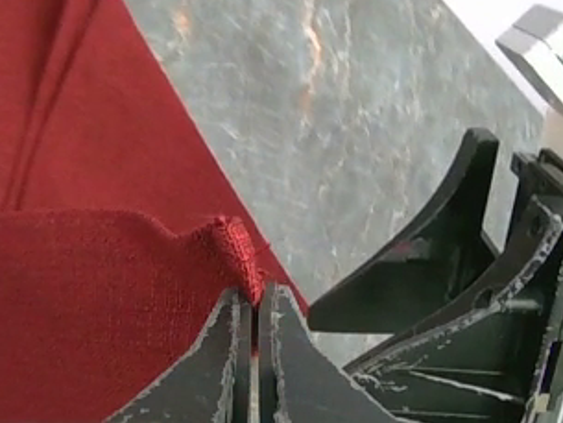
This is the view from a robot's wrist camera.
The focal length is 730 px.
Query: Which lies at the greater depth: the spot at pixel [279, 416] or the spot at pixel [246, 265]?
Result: spot at pixel [246, 265]
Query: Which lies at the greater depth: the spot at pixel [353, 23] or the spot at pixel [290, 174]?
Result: spot at pixel [353, 23]
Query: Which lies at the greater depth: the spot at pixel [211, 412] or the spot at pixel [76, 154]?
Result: spot at pixel [76, 154]
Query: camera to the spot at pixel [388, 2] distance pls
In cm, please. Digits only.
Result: 60.7
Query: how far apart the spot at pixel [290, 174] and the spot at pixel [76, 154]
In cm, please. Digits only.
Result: 14.5
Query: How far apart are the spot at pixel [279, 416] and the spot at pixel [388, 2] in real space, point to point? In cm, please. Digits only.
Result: 56.9
